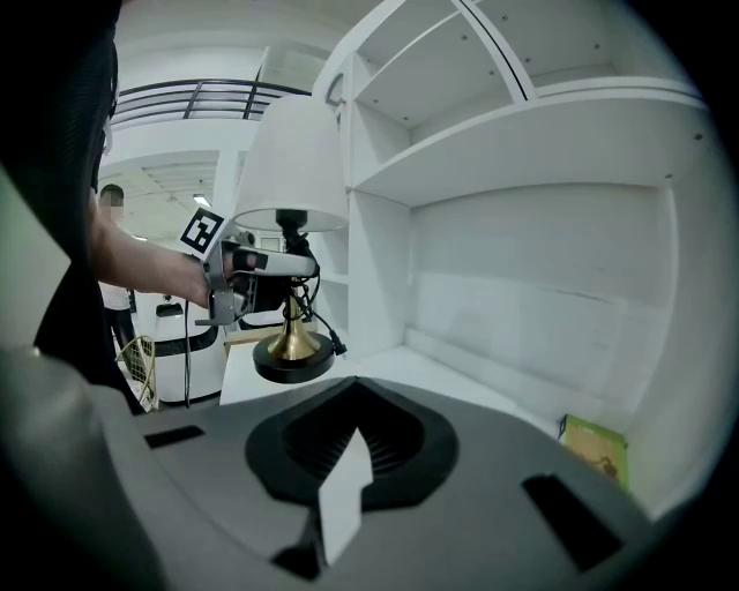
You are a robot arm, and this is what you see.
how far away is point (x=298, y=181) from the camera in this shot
154 millimetres

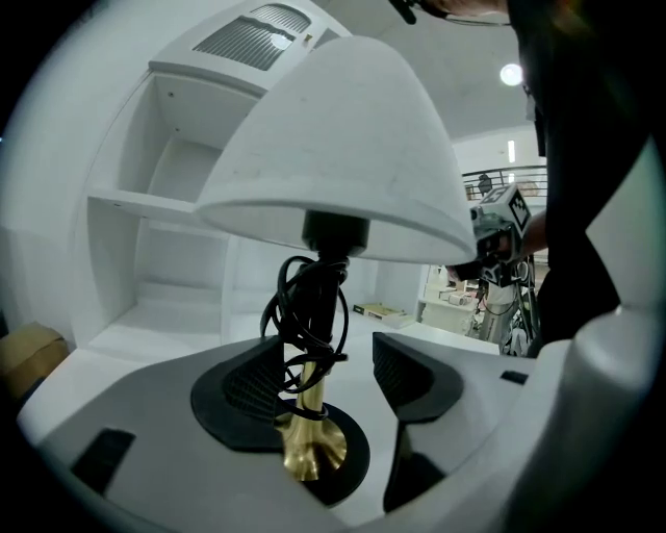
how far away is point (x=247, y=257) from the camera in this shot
453 millimetres

